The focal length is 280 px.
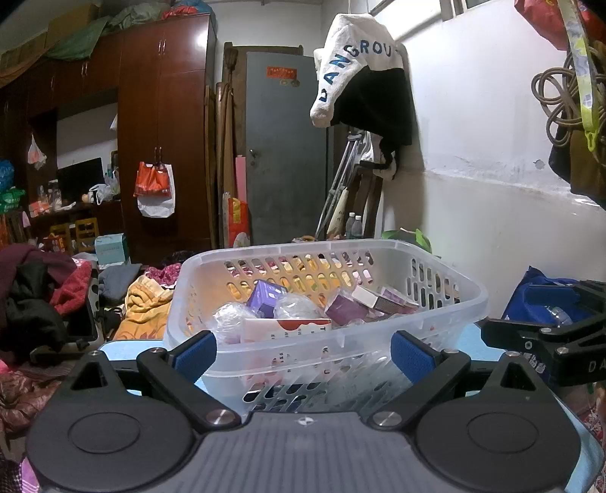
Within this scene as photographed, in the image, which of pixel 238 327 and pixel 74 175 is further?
pixel 74 175

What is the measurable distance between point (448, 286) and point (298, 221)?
7.903 feet

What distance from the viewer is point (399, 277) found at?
36.4 centimetres

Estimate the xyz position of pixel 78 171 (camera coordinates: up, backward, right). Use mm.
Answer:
(943, -1932, -2140)

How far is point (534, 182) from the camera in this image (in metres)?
0.555

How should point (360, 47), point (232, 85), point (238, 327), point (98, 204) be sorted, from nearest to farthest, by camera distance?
point (238, 327) → point (360, 47) → point (98, 204) → point (232, 85)

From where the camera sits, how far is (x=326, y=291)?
0.362m

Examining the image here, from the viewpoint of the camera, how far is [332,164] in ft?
8.267

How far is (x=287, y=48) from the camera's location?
2.105 meters

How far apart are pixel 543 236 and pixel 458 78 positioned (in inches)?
25.54

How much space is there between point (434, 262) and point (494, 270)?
2.096ft

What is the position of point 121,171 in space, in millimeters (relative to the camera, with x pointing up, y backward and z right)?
(808, -1856, -1484)

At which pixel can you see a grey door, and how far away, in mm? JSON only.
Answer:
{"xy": [286, 152], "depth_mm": 2391}

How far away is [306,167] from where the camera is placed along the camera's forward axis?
2.484m

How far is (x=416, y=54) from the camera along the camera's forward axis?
3.056 feet

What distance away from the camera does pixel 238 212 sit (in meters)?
2.374

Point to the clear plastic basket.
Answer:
(447, 322)

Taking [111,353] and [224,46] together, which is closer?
[111,353]

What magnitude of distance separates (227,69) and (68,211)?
1990 millimetres
